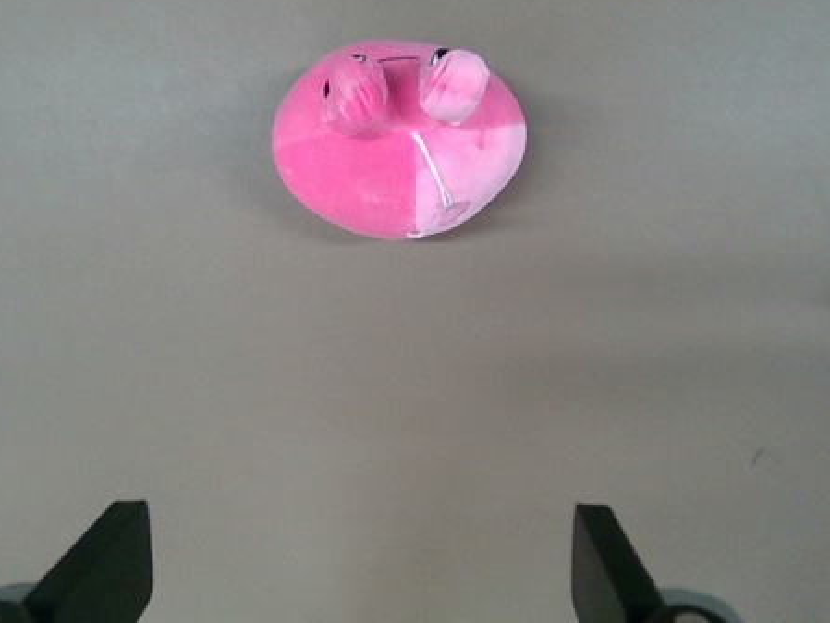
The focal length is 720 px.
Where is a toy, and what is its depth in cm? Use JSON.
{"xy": [398, 134], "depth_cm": 47.4}
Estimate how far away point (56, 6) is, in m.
0.603
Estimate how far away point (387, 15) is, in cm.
60.4
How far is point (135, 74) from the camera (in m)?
0.612
